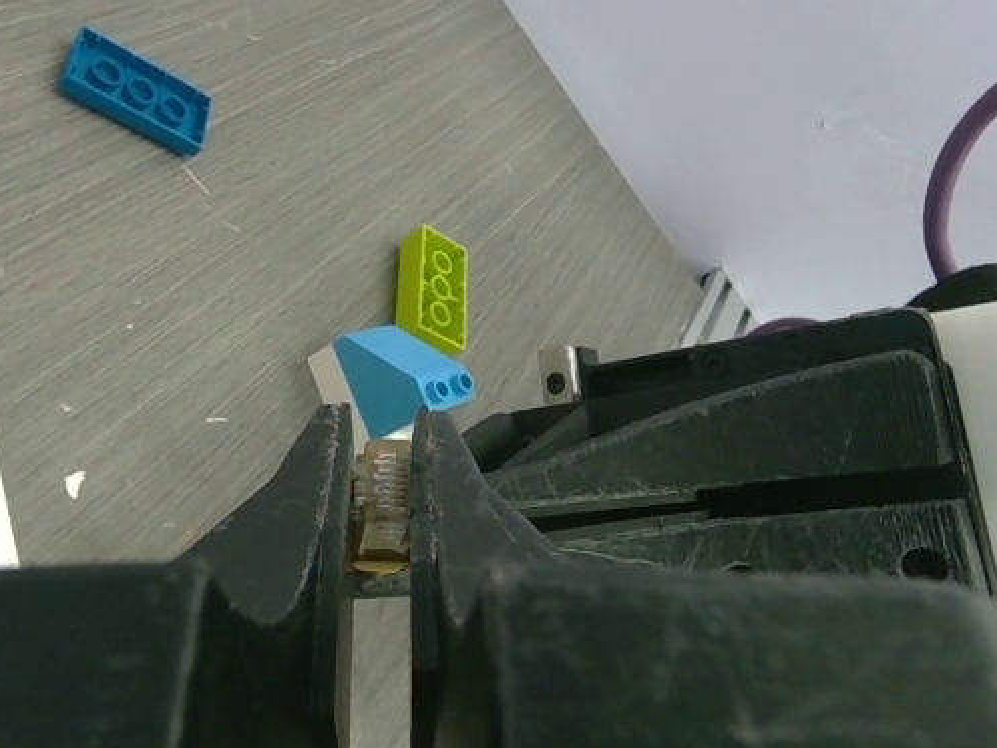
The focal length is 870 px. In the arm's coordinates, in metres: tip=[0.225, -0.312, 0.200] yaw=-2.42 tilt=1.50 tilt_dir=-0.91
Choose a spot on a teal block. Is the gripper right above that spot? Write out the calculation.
Teal block: at (407, 379)
Where the gripper would land: (6, 644)
Gap right in the image ≈ 0.115 m
Gap up in the image ≈ 0.113 m
Image right, in the arm's axes = (cos(yaw), sin(yaw)) = (cos(-2.42), sin(-2.42)) = (-0.751, -0.661)
Image up, in the arm's axes = (-sin(yaw), cos(yaw)) = (0.661, -0.751)
Move = gap right × image right + gap up × image up = 0.115 × (-0.751, -0.661) + 0.113 × (0.661, -0.751) = (-0.012, -0.161) m
Goal = tip + move = (0.225, -0.312) + (-0.012, -0.161) = (0.213, -0.473) m
Length of the move = √((-0.012)² + (-0.161)²) = 0.161 m
Lined up (within 0.02 m)? 0.161 ≥ 0.02, so no
